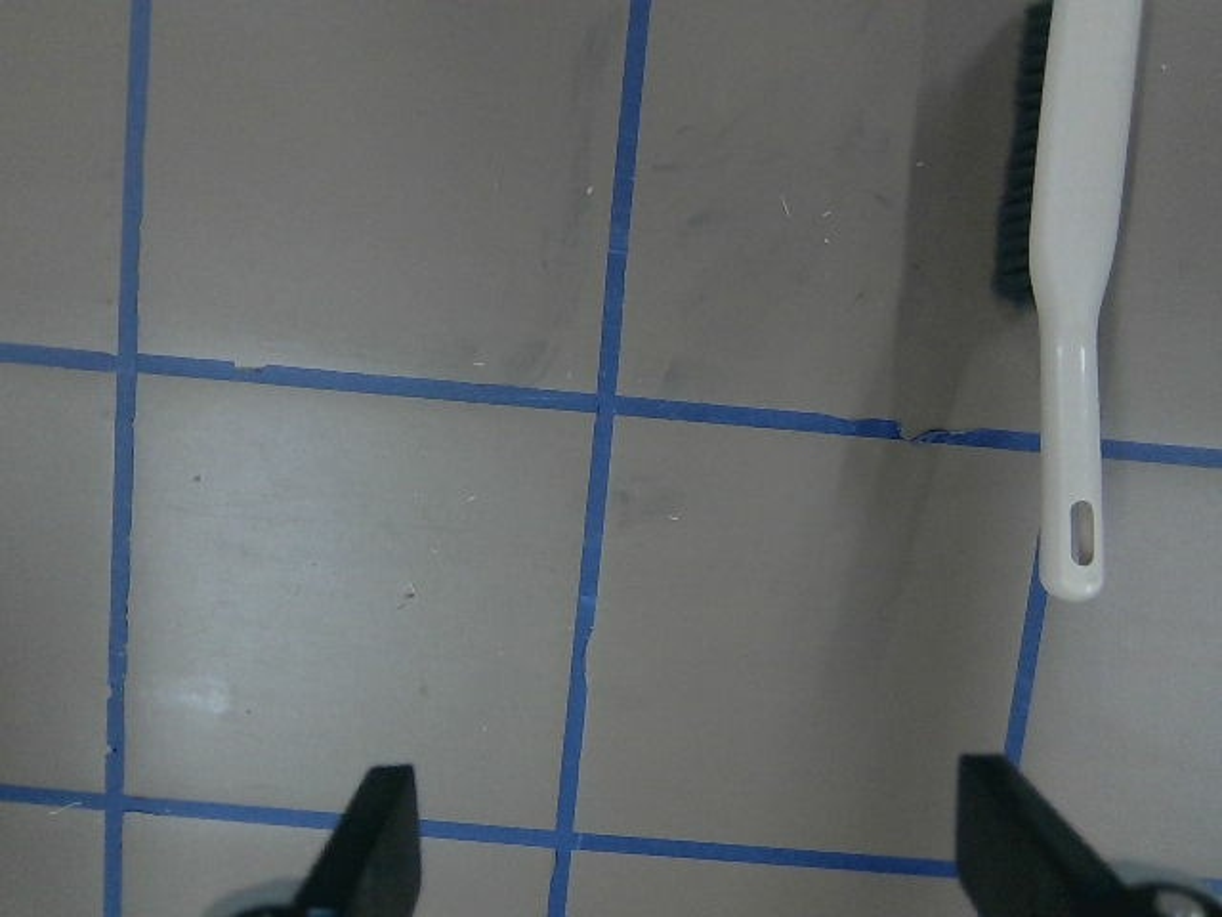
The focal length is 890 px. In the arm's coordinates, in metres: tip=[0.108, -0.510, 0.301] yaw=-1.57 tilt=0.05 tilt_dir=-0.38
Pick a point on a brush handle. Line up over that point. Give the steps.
Brush handle: at (1093, 37)
Spot straight below the gripper: (632, 540)
Offset right in the picture: about 0.204 m
Offset up in the picture: about 0.226 m
Picture right, in the arm's axes = (cos(yaw), sin(yaw)) = (cos(-1.57), sin(-1.57)) = (0.001, -1.000)
Picture up, in the arm's axes = (-sin(yaw), cos(yaw)) = (1.000, 0.001)
Move = offset right * picture right + offset up * picture up = 0.204 * (0.001, -1.000) + 0.226 * (1.000, 0.001) = (0.226, -0.204) m
New position = tip + move = (0.108, -0.510) + (0.226, -0.204) = (0.334, -0.714) m
Length of the move = sqrt(0.226^2 + (-0.204)^2) = 0.304 m
Lined up already (within 0.02 m)? 0.304 >= 0.02, so no
